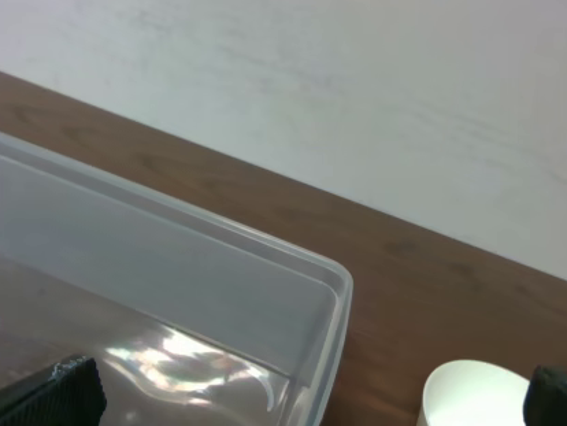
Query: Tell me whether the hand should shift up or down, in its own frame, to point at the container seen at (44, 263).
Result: Down.
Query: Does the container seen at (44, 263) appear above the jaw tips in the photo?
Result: Yes.
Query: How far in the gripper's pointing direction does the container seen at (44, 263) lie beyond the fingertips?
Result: Around 23.4 centimeters.
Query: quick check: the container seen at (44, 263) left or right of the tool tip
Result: Left.
